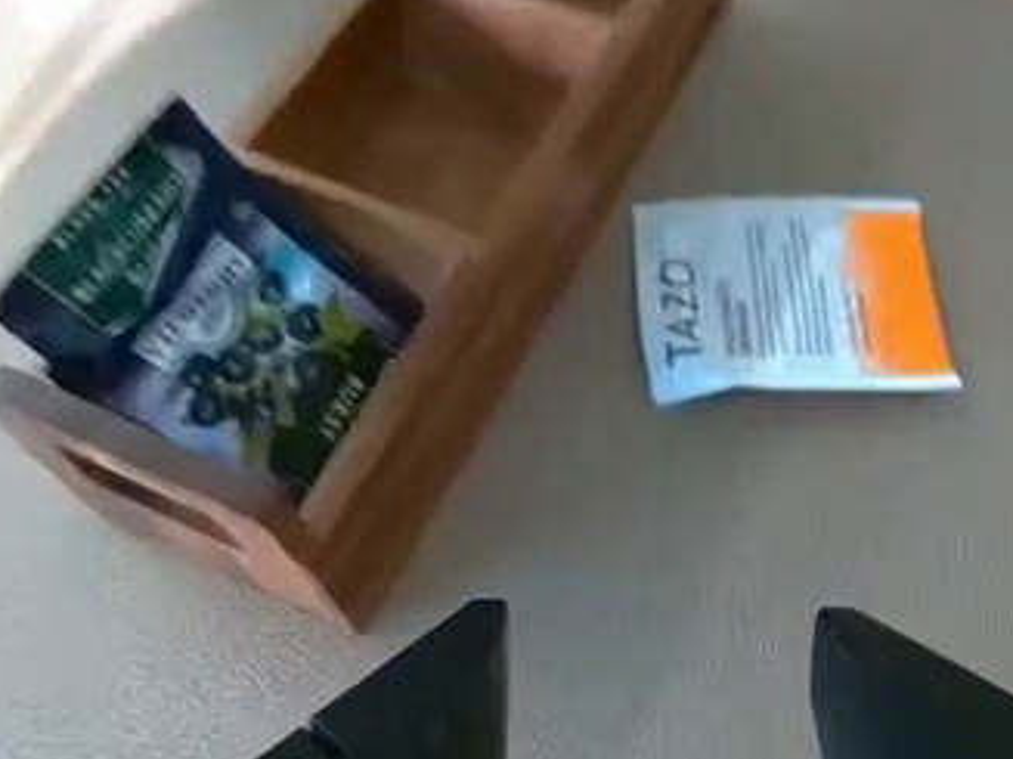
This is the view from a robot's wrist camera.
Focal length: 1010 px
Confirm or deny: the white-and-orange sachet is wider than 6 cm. yes
